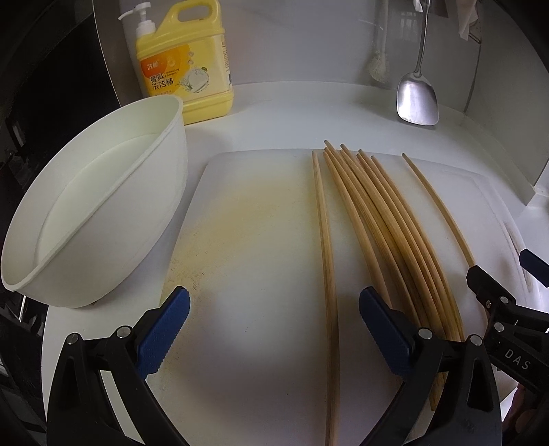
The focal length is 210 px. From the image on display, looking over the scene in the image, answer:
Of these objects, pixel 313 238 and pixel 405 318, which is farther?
pixel 313 238

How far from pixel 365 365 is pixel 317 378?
0.028 metres

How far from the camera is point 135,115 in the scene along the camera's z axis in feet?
0.738

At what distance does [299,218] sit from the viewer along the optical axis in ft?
0.507

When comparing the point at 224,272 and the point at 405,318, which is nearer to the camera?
the point at 405,318

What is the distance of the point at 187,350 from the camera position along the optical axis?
0.337ft

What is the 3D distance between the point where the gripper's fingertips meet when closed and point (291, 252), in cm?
2.4

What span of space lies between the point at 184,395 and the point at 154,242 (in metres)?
0.117

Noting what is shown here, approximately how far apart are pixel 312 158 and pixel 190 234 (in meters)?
0.134

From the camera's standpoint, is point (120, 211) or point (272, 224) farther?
point (272, 224)

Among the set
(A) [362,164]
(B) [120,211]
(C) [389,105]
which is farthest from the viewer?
(C) [389,105]

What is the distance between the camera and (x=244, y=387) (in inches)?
3.52

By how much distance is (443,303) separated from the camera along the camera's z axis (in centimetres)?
9.9

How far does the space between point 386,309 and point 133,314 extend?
0.549 ft

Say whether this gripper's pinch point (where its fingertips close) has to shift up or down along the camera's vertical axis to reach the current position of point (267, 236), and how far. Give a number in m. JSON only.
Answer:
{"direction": "up", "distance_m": 0.030}

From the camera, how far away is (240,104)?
33.7cm

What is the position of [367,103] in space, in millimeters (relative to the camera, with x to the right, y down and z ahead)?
(181, -247, 330)

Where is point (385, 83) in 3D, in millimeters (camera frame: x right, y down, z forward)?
(213, -280, 291)

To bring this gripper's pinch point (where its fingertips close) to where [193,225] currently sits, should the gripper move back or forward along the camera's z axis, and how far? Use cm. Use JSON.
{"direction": "forward", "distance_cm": 2.7}

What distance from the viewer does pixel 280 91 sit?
325mm

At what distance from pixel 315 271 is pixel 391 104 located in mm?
397

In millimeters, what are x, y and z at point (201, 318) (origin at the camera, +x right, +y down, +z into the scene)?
(-45, 54, 115)

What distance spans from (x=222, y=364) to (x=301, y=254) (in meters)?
0.085

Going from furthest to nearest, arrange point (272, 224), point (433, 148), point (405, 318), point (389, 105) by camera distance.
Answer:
point (389, 105) > point (433, 148) > point (272, 224) > point (405, 318)

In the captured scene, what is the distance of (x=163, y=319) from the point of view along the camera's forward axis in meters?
0.078

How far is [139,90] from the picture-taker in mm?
291

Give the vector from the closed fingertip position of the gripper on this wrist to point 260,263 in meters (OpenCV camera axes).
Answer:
(-0.009, -0.012, 0.004)
